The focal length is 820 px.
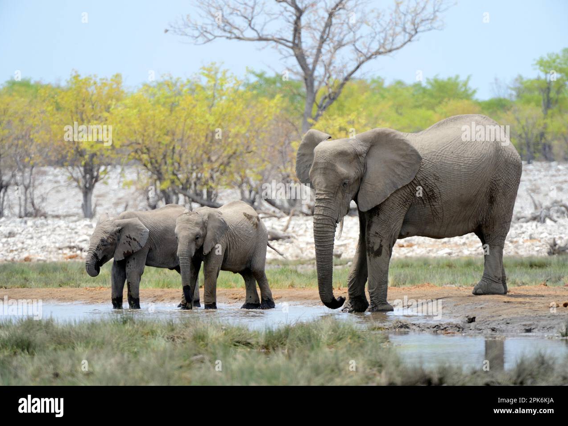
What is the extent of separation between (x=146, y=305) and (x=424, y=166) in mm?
5839

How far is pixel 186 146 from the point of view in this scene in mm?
35729

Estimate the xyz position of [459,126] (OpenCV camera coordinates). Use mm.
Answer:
(2667, -1323, 12470)

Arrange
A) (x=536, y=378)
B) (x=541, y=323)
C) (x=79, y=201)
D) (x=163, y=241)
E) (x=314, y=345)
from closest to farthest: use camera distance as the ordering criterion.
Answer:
(x=536, y=378), (x=314, y=345), (x=541, y=323), (x=163, y=241), (x=79, y=201)

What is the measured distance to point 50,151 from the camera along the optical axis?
49378 mm

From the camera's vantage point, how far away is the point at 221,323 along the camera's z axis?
32.1ft

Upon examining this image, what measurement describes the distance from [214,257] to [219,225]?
52 centimetres

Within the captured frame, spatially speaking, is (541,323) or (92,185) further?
(92,185)

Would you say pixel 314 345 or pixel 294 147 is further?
pixel 294 147

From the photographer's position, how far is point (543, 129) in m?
65.5

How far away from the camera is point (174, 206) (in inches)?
614

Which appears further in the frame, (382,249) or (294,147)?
(294,147)

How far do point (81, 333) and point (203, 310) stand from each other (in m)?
3.99

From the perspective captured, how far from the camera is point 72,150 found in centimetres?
4547

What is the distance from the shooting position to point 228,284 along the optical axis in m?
17.6

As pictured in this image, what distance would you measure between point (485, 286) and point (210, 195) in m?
24.6

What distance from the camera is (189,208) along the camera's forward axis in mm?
36135

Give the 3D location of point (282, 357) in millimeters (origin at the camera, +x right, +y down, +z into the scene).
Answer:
(-16, 1304, 7422)

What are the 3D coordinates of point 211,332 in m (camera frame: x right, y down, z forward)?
(-0.77, 1.28, 8.78)

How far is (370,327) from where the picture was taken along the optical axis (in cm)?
1012

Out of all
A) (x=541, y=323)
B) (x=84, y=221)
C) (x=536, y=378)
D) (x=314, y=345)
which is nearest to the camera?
(x=536, y=378)

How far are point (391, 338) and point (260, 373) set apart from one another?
290cm

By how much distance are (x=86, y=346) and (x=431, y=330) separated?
163 inches
